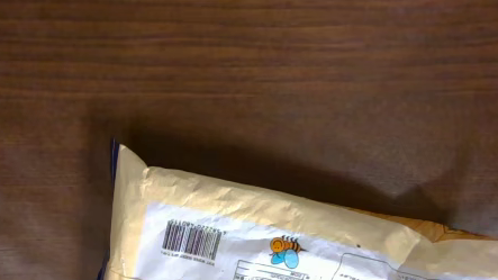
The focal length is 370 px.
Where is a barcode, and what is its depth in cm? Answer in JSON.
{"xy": [190, 240], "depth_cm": 16.7}
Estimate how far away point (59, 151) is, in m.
0.186
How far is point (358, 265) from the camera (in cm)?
17.3
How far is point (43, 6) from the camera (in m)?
0.165
